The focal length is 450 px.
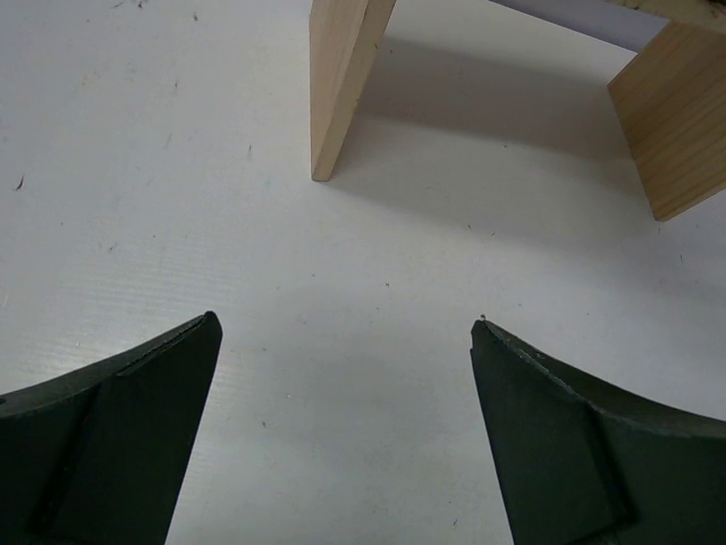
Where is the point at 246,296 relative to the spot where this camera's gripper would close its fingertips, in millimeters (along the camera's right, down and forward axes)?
(-78, -2, 177)

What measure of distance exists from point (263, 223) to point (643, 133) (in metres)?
0.44

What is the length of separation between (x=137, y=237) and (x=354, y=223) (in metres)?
0.17

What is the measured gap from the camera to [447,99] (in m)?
0.46

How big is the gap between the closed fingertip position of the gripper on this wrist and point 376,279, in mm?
212

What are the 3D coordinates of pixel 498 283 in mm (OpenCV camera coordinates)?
(121, 7, 393)

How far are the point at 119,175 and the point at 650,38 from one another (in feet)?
2.19

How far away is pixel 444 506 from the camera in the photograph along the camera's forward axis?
12.11 inches

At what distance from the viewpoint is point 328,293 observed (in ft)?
1.13

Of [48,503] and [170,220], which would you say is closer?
[48,503]

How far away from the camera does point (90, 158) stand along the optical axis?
333mm

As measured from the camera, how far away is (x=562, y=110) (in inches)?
20.05

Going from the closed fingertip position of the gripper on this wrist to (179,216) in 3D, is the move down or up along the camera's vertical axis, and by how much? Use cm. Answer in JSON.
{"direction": "up", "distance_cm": 6.2}

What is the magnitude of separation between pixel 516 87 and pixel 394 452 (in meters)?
0.42

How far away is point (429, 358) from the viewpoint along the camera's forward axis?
1.139ft

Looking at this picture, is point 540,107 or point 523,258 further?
point 540,107

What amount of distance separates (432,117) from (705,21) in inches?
9.09

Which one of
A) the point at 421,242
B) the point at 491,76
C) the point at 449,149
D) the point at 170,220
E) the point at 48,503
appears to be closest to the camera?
the point at 48,503

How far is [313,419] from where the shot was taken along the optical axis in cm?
30.6

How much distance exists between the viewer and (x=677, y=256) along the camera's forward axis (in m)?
0.47

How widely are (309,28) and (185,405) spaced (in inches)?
16.94

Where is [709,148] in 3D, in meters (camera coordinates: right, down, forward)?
(0.343, -0.125, 0.432)

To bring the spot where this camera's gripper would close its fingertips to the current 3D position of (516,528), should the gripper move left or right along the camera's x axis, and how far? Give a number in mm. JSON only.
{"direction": "right", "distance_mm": 44}

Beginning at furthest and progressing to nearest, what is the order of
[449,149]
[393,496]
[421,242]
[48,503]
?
[449,149] → [421,242] → [393,496] → [48,503]

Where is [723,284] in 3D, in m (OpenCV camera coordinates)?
(0.391, 0.010, 0.474)

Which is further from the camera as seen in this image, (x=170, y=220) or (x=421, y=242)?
(x=421, y=242)

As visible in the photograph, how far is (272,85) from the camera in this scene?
40.7 centimetres
